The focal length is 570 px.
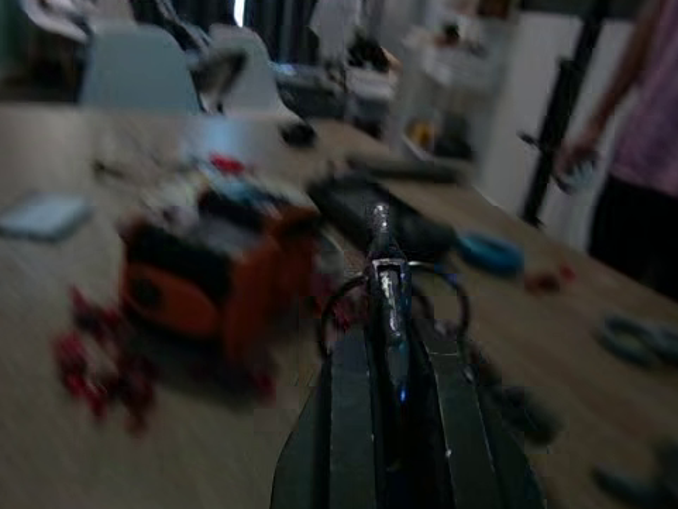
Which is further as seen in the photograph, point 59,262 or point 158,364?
point 59,262

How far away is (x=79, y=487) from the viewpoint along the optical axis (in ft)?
0.912

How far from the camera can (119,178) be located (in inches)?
27.67

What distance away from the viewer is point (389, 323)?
0.098 metres

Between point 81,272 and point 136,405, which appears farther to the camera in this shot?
point 81,272

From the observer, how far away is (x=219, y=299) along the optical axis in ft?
1.165

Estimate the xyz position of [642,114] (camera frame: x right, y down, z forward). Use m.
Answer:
(0.563, -0.258, 1.031)

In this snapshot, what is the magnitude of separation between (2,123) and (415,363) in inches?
37.56

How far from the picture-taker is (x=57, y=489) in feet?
0.899

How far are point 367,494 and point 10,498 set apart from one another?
0.890ft

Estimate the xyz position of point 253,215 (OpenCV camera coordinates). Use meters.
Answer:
(-0.063, -0.029, 0.424)

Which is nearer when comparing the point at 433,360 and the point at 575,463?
the point at 433,360

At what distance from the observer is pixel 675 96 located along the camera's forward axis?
0.968 m

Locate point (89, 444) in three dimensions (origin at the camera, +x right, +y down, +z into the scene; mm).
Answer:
(-137, 105, 303)

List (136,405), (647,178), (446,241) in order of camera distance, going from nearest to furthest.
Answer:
(136,405), (446,241), (647,178)

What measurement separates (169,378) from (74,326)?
0.093m

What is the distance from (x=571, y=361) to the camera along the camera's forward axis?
18.52 inches

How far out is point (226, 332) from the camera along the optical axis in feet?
1.198

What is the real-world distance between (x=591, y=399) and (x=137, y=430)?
1.073ft

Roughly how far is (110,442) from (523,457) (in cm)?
29.0

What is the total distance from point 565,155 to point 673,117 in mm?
199

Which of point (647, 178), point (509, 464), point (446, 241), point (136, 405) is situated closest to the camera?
point (509, 464)

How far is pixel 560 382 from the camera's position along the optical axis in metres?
0.438
